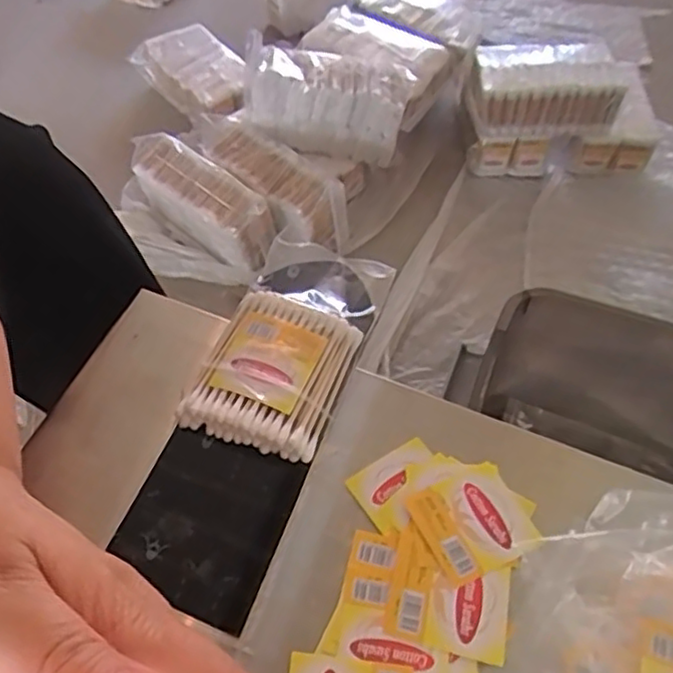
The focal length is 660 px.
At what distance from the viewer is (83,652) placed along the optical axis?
0.501 ft

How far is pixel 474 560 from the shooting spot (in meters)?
0.256

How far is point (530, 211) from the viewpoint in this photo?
1004 mm

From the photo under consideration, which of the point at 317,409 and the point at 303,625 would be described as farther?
the point at 317,409

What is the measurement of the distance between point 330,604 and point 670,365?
59.1 centimetres

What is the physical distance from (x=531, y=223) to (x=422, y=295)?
0.215 meters

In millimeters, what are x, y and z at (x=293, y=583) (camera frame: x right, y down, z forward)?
(-16, 94, 248)

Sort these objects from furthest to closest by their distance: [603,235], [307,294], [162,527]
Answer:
[603,235]
[307,294]
[162,527]

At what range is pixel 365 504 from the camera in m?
0.268

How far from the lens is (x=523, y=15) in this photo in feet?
4.451

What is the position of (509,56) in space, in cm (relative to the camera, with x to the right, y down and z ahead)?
(25.2, -41.0, 100.8)

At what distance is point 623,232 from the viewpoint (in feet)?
3.223

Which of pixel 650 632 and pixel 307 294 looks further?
pixel 307 294

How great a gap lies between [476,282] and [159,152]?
466 millimetres

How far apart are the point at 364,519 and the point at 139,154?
0.763 m

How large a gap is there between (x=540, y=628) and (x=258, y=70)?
82.4cm

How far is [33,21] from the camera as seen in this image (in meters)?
1.351

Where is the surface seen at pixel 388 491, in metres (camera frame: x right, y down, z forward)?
(0.021, 0.063, 0.271)

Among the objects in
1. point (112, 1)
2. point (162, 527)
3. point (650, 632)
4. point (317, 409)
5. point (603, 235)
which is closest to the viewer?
point (650, 632)

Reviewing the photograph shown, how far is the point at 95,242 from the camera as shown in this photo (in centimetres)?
40.0

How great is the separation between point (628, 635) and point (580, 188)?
0.903 meters

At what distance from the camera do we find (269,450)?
27.5 centimetres

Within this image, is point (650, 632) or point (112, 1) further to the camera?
point (112, 1)
